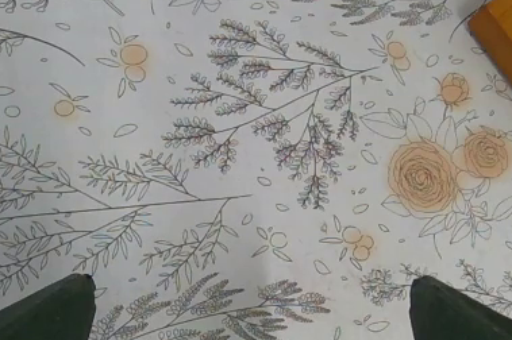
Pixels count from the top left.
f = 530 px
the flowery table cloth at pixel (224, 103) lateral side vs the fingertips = Left
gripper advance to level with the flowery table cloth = 13.0 centimeters
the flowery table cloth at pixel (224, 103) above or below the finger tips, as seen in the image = Above
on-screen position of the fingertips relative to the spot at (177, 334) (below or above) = Above
